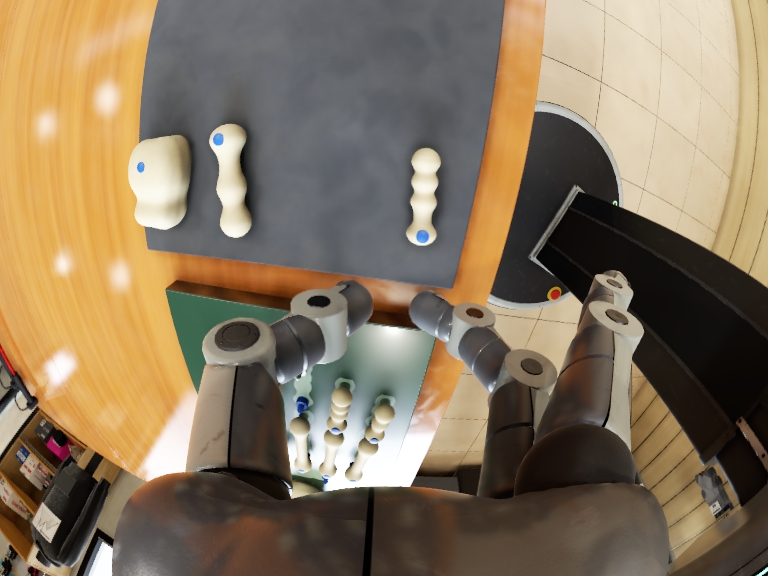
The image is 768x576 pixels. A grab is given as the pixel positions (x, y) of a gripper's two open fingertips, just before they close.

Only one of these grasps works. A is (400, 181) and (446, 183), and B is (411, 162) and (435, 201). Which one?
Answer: A

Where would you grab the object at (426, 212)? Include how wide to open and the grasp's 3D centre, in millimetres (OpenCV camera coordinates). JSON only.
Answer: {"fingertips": [[392, 193], [451, 198]], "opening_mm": 38, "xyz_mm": [24, -59, 182]}

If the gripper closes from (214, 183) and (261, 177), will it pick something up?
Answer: Yes

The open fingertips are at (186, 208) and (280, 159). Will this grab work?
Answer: No

